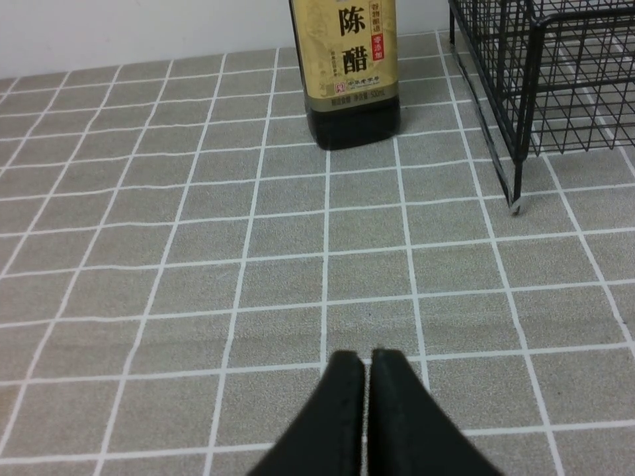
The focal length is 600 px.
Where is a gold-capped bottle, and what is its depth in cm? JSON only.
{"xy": [346, 28], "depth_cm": 35.5}
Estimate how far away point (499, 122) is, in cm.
38.7
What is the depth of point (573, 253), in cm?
32.4
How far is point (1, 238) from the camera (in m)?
0.372
